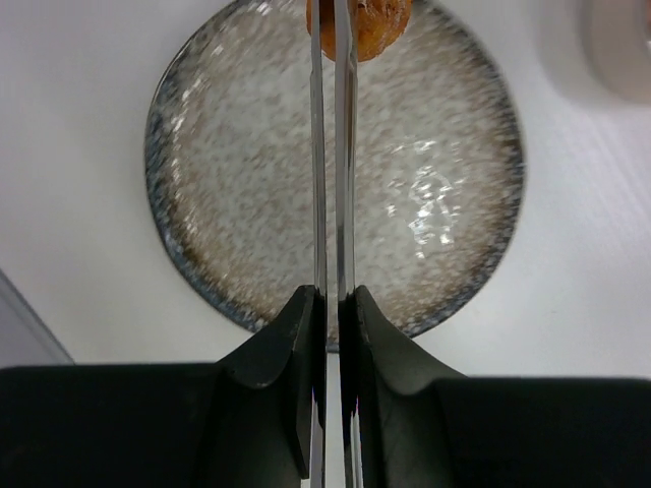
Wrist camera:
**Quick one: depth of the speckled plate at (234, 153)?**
Roughly 30.3 cm

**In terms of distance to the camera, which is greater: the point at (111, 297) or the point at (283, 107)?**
The point at (111, 297)

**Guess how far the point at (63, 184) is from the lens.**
Roughly 33.4 cm

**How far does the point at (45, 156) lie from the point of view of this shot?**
Roughly 32.9 cm

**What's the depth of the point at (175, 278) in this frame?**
Roughly 34.4 cm

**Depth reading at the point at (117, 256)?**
Roughly 34.5 cm

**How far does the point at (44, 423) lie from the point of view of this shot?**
Roughly 3.2 cm

